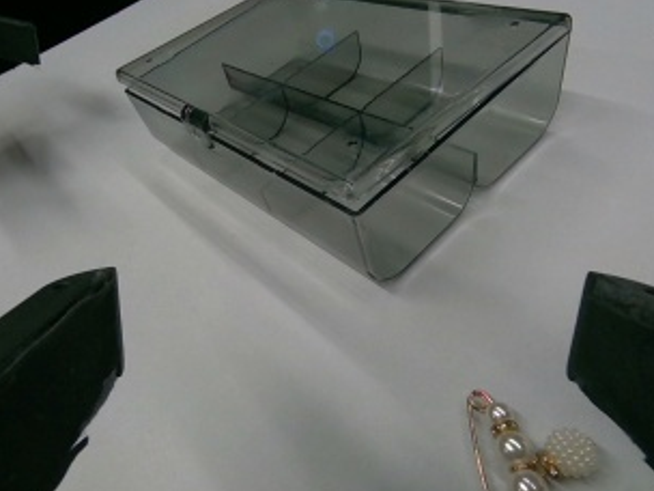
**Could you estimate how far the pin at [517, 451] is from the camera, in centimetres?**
~13.1 cm

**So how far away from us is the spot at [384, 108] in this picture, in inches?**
~8.9 in

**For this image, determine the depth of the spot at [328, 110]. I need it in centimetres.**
~23.3 cm

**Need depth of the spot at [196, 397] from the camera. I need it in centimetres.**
~16.5 cm

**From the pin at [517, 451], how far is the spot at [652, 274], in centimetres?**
~7.7 cm

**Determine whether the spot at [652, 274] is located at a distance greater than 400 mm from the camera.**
No

